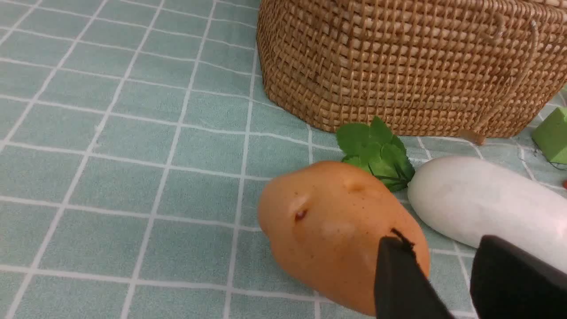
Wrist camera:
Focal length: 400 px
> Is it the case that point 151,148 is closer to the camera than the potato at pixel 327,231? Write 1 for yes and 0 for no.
0
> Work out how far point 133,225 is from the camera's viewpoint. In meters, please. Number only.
0.222
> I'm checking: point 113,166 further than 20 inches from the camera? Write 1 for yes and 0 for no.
0
